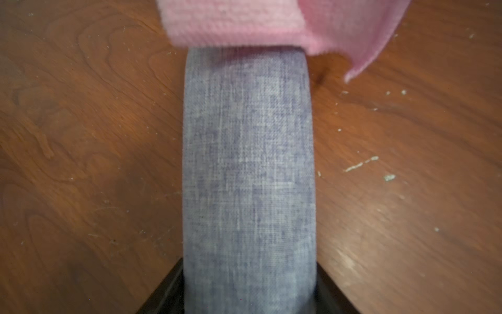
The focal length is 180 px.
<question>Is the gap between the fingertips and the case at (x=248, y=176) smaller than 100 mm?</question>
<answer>Yes</answer>
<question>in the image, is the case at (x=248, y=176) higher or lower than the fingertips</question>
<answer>Higher</answer>
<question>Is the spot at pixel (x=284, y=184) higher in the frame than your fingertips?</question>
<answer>Yes</answer>
